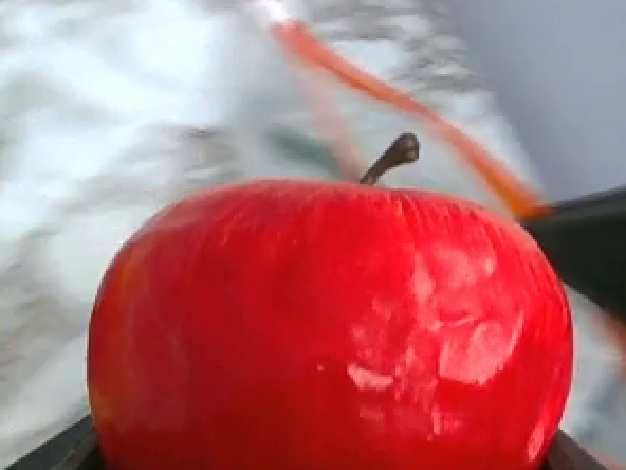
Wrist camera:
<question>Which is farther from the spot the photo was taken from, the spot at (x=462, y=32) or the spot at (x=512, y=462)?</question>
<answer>The spot at (x=462, y=32).</answer>
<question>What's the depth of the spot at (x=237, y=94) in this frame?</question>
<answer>53.7cm.</answer>
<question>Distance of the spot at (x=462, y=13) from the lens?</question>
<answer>72.0cm.</answer>
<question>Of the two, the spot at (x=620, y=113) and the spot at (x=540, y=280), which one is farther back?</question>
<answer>The spot at (x=620, y=113).</answer>
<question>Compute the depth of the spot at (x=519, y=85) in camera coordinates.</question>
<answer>72.1cm.</answer>
